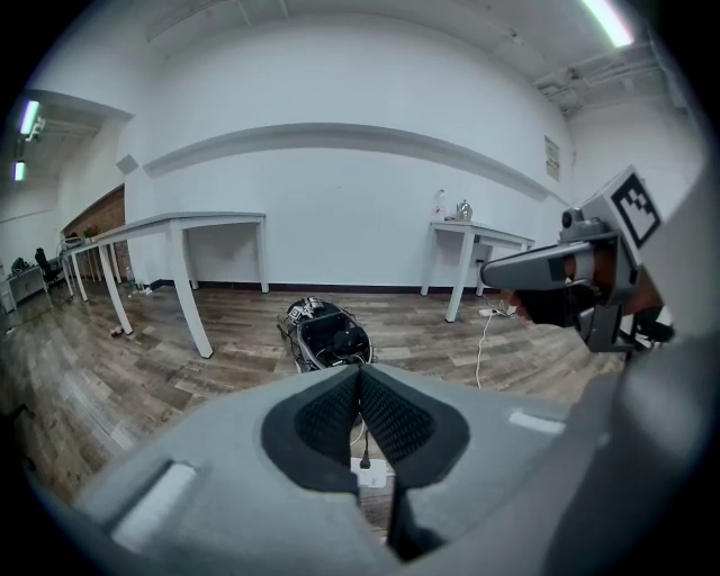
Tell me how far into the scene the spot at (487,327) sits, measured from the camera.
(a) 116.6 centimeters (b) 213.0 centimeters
a
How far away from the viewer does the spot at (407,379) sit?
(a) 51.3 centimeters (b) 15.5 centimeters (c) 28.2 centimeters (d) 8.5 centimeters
d
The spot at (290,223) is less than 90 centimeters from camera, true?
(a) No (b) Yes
a
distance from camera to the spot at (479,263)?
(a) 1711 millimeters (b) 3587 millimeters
a
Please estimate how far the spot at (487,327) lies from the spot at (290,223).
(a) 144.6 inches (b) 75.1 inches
b
